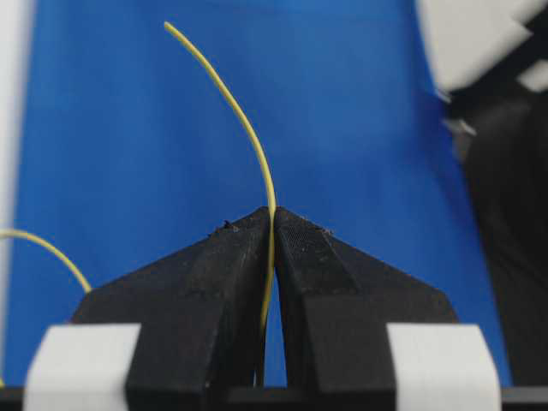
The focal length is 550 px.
Which has the larger depth value, pixel <162, 245> or pixel <338, 101>?
Pixel <338, 101>
How far into the scene is pixel <14, 292>, counting from the camera?
28.9 cm
Pixel <175, 141> further away than pixel <392, 60>? (yes/no)
No
What depth would a depth sensor at the camera report for pixel <98, 187>?
32.6 cm
Camera-to-pixel <169, 145> range?
34.9 cm
What is the true 3D distance from pixel <338, 101> to pixel <14, 292>?
25.2 cm
